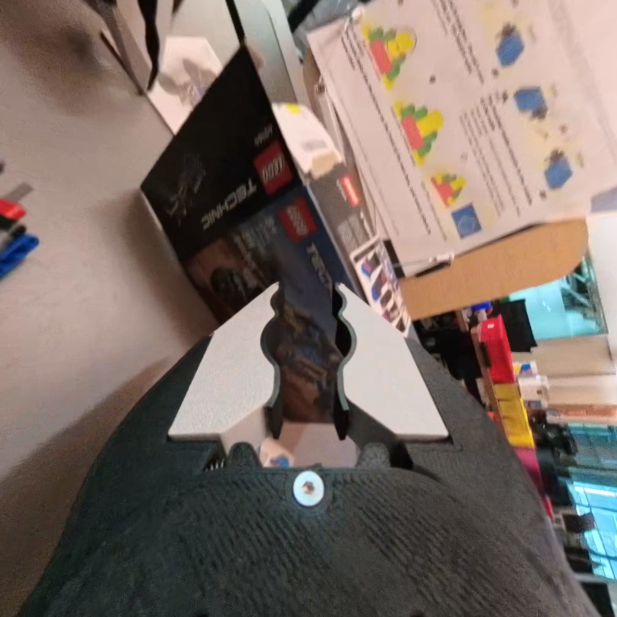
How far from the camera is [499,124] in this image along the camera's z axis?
0.882 feet

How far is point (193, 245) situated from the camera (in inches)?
8.03

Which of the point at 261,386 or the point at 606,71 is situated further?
the point at 606,71

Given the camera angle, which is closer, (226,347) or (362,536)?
(362,536)

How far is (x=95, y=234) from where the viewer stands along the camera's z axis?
0.182 meters

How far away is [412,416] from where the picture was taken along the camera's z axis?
0.067 meters

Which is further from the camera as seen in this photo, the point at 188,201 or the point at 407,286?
the point at 407,286

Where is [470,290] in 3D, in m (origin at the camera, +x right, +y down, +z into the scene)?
(0.183, -0.020, 0.292)

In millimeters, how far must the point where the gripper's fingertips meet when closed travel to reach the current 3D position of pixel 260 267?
48

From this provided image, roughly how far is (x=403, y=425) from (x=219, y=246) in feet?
0.566

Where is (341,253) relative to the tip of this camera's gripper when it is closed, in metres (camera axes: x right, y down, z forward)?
(0.020, -0.019, 0.003)

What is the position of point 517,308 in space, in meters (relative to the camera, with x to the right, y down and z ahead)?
(1.788, -0.004, 2.218)

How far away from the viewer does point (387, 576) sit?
0.040 m

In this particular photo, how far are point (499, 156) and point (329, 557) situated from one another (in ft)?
1.191

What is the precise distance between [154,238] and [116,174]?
53 millimetres

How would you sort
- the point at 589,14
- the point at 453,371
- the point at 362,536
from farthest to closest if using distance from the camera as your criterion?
the point at 453,371 > the point at 589,14 > the point at 362,536

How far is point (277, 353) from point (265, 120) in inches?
6.16

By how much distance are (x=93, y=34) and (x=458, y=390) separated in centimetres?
35.2

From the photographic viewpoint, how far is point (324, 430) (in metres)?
0.328

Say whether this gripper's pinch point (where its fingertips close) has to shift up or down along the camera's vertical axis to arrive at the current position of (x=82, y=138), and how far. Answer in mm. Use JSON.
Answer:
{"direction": "up", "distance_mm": 109}

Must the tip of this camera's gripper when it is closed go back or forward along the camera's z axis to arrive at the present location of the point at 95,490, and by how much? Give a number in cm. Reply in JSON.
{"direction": "back", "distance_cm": 10.0}

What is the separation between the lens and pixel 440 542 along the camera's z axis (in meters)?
0.043

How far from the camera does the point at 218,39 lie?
0.322m

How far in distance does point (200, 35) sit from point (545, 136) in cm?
39.6

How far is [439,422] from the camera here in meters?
0.066

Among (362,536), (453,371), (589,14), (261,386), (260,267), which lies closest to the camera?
(362,536)

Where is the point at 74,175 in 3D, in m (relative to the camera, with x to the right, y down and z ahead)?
(-0.162, -0.092, 0.179)
